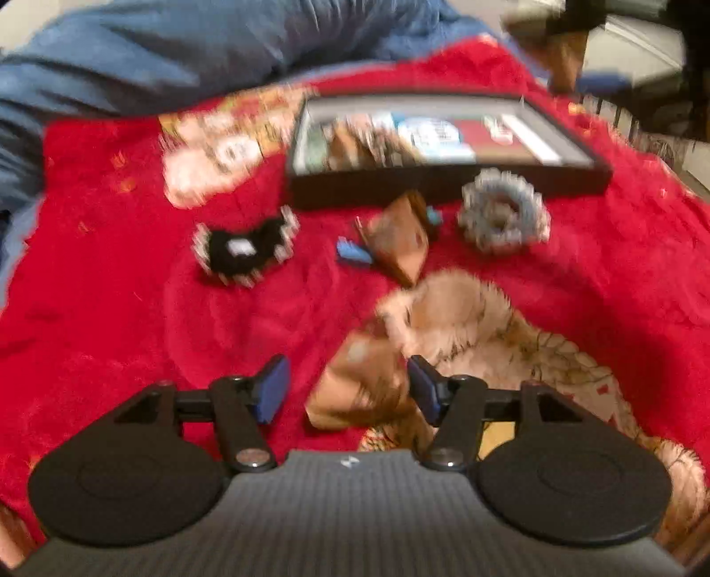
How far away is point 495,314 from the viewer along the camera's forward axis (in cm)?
18.8

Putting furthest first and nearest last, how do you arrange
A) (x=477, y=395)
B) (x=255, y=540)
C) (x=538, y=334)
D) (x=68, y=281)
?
1. (x=68, y=281)
2. (x=538, y=334)
3. (x=477, y=395)
4. (x=255, y=540)

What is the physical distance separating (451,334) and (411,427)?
2.49 inches

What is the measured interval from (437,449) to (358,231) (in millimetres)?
207

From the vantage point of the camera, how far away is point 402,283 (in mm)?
218

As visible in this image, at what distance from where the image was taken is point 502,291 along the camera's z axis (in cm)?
20.2

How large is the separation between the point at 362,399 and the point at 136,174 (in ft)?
1.297

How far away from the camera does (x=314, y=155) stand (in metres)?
0.331

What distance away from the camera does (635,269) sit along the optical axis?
0.204 m

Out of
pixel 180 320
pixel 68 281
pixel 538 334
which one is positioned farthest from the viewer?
pixel 68 281

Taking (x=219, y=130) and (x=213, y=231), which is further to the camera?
(x=219, y=130)

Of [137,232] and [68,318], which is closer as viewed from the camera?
[68,318]

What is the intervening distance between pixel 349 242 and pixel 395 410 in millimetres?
138

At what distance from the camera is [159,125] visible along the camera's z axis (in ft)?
1.456

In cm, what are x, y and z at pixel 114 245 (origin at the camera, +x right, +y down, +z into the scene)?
(-22.4, -3.5, 25.3)

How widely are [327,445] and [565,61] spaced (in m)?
0.244

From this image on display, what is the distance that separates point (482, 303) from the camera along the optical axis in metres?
0.195

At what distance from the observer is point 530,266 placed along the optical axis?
0.215 meters

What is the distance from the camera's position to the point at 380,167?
0.808 feet

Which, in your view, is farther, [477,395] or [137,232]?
[137,232]

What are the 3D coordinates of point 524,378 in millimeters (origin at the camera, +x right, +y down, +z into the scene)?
(94, 52, 157)

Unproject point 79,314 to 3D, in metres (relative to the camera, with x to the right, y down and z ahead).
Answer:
(-0.215, 0.025, 0.196)
